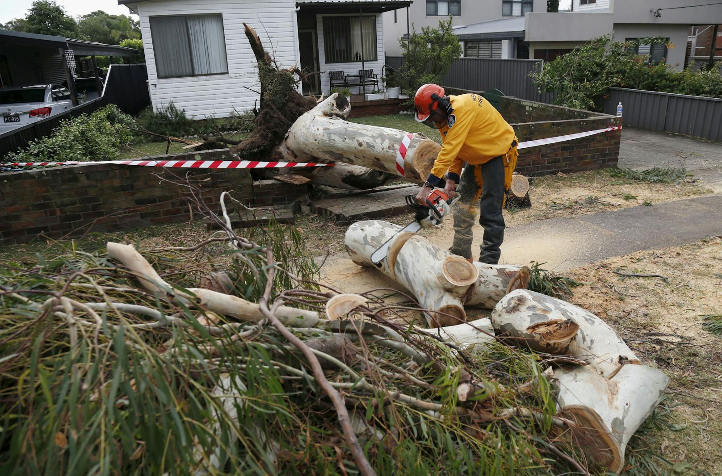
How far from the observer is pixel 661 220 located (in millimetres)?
6684

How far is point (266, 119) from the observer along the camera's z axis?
7883 millimetres

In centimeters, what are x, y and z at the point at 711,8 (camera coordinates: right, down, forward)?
(1497, -983, 2295)

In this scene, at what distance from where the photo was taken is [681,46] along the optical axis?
23.7 m

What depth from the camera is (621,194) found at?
786cm

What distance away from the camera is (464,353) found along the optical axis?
9.49 ft

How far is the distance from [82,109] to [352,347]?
46.2 ft

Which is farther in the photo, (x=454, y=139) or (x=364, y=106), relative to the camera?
(x=364, y=106)

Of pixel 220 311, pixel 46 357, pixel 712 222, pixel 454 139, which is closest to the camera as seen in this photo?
pixel 46 357

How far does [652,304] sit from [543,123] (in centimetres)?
493

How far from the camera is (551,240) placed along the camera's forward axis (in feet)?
20.5

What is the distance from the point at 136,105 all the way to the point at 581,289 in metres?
19.9

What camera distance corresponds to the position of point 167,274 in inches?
126

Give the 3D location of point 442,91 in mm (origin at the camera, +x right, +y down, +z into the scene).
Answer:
(749, -1356, 4961)

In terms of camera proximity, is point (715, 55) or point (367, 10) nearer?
point (367, 10)

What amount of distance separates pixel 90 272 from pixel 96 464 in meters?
1.14

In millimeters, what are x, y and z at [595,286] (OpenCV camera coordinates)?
(2160, 450, 4938)

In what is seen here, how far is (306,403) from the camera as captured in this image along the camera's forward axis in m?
2.37

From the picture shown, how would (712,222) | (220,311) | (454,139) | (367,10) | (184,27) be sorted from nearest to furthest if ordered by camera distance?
(220,311), (454,139), (712,222), (184,27), (367,10)

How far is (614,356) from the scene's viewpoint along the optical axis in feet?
10.9

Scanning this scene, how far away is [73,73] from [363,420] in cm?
2754

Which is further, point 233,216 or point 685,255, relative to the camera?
point 233,216

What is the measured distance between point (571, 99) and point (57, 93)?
15.0 m
